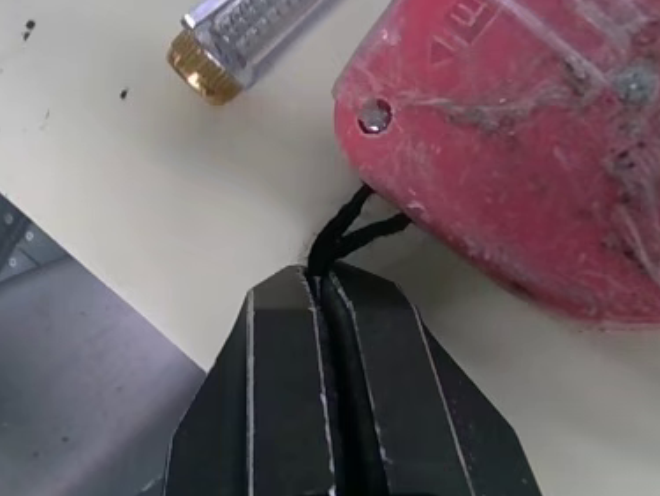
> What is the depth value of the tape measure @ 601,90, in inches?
The tape measure @ 601,90 sits about 3.1 in away.
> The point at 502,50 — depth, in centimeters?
Depth: 8.2 cm.
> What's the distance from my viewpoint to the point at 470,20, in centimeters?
The depth is 8.3 cm.
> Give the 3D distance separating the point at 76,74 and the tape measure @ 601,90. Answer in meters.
My estimate is 0.082 m.
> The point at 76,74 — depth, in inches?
4.5 in, roughly.
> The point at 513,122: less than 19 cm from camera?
yes
